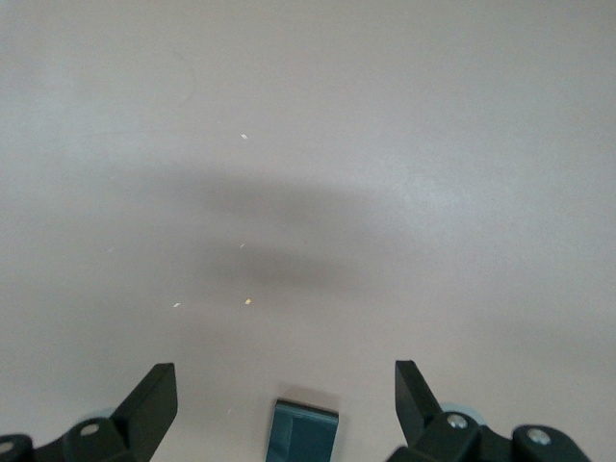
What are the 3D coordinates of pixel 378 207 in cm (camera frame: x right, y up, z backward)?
(7.1, 2.6, -38.5)

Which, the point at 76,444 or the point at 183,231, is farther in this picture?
the point at 183,231

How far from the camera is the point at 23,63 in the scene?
1.351ft

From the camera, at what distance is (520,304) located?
37.9cm

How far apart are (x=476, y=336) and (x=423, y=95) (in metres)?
0.253

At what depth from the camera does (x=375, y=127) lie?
0.377 meters

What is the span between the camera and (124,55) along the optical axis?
0.398m

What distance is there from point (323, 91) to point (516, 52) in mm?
189

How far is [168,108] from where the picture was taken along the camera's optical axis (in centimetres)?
39.8

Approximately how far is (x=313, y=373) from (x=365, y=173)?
0.225 meters

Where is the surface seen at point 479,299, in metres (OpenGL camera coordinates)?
(0.175, -0.070, -0.383)

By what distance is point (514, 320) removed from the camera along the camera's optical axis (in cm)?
38.1

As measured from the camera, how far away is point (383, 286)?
393 mm

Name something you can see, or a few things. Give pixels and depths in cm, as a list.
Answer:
- phone (305, 431): 40.8 cm

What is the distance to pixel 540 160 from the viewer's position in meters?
0.363

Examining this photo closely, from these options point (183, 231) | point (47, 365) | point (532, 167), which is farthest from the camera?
point (47, 365)

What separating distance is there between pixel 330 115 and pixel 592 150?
25.7 centimetres

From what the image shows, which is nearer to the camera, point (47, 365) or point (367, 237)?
point (367, 237)
